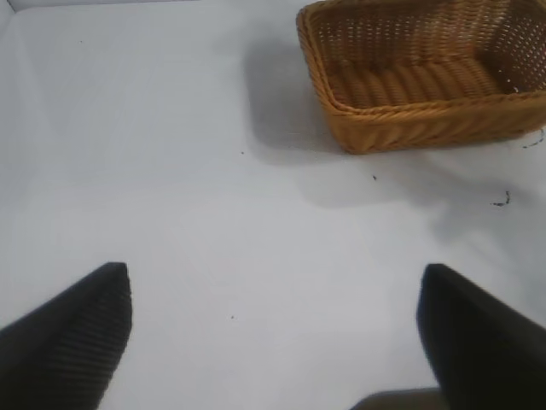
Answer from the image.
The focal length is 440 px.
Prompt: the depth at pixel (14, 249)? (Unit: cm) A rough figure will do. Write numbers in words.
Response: forty-three centimetres

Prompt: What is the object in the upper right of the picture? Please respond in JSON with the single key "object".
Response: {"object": "basket"}

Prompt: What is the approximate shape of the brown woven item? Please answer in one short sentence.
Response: The brown woven item is roughly rectangular.

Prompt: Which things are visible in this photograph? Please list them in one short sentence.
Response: The photograph shows a brown wicker basket on a white surface with small dark marks, two dark gripper fingers, and part of a brownish object at the bottom edge.

